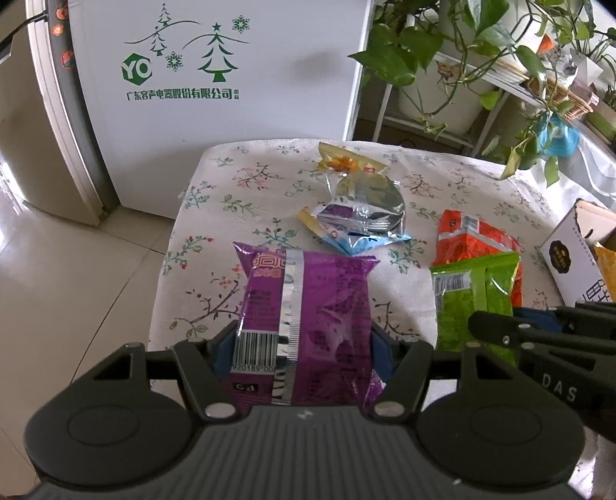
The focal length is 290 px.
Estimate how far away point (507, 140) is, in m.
0.396
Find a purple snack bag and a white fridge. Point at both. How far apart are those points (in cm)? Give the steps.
Purple snack bag: pixel (308, 307), depth ≈ 13.0 cm
White fridge: pixel (216, 96), depth ≈ 35.1 cm
Difference across the image ≈ 28.6 cm
Depth difference = 35.1 - 13.0 = 22.1 cm
Total distance = sqrt(difference across the image^2 + depth difference^2) = sqrt(28.6^2 + 22.1^2) = 36.1 cm
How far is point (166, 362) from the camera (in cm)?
8.3
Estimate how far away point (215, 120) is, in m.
0.384
